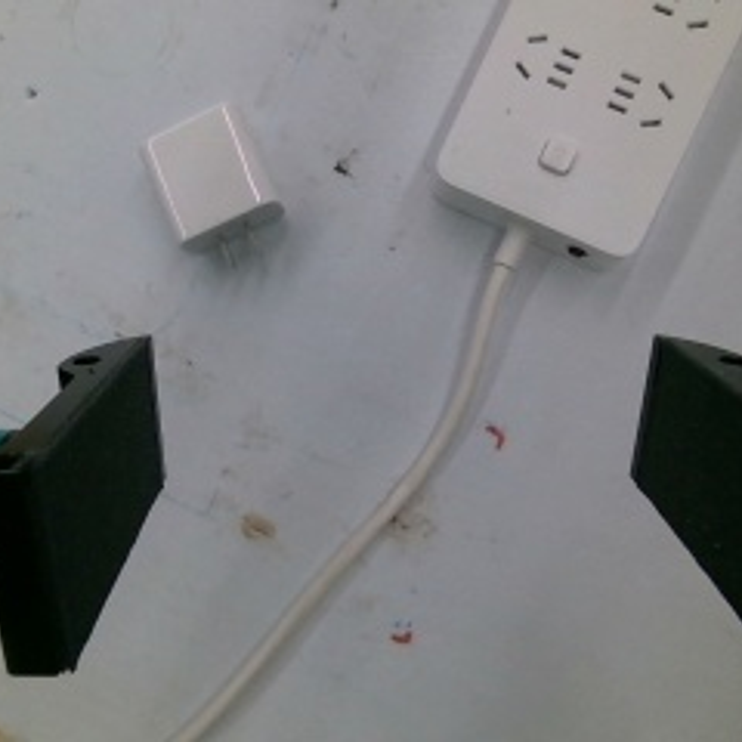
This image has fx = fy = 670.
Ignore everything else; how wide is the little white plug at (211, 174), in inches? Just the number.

1.7

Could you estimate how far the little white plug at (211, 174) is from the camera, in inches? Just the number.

11.0

